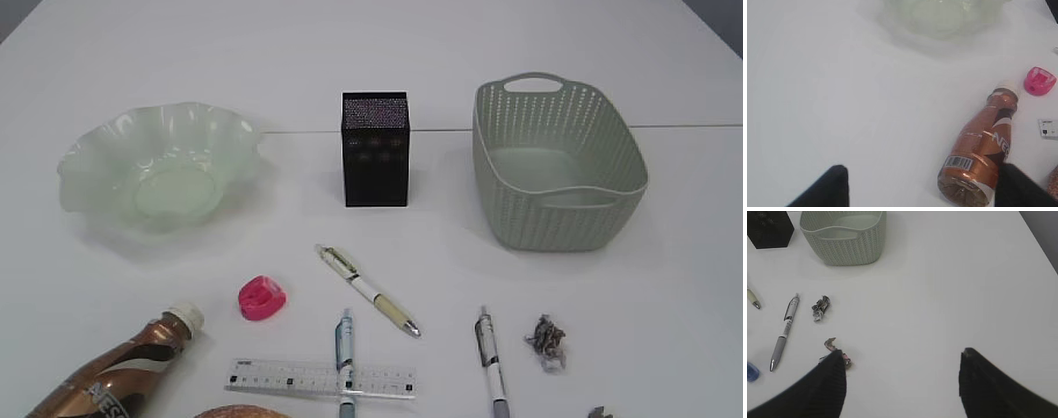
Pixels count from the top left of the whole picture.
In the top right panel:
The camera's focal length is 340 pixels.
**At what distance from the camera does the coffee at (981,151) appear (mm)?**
The depth is 339 mm.

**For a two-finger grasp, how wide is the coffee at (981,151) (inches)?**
I'd say 2.1 in.

